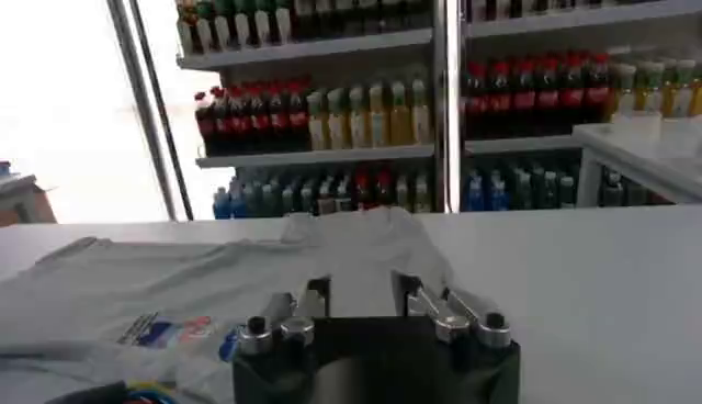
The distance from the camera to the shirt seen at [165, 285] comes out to 16.3 inches.
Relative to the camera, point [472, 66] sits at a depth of 46.9 inches.
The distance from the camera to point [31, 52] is 80.7 inches.
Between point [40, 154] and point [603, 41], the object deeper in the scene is point [40, 154].
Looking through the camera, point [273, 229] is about 21.0 inches away.
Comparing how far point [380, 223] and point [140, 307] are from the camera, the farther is point [380, 223].
